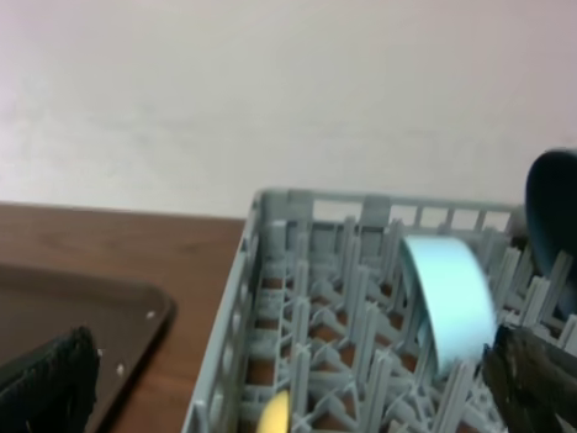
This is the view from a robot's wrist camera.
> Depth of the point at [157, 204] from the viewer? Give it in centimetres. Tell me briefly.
The point at [157, 204] has a depth from the camera of 63.3cm.
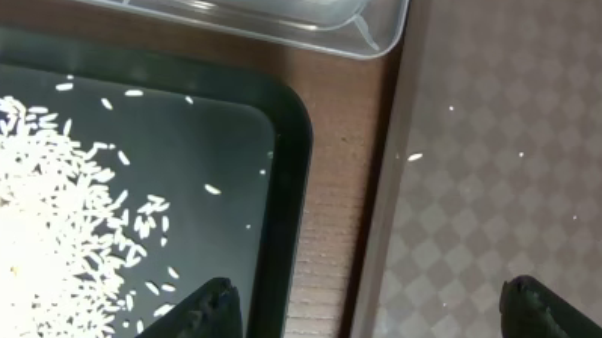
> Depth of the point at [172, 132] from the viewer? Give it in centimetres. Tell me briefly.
The point at [172, 132] has a depth from the camera of 21.9cm.
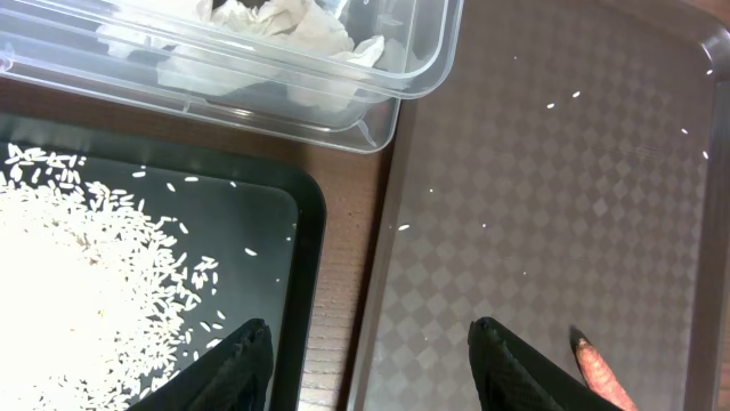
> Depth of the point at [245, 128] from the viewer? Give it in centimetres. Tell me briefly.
The point at [245, 128] has a depth from the camera of 21.4cm.
